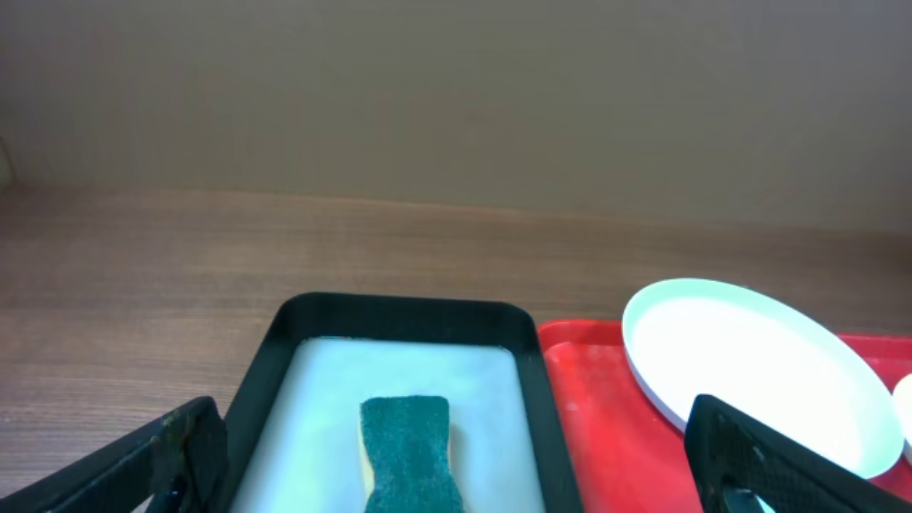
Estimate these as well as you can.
**Which vertical line of a 3x3 composition grid lies farther from the red tray at (624, 443): left or right?**
Left

**If the image were cropped to keep only x >= width / 2, would the part of the plate at (720, 342) be cut out?**
No

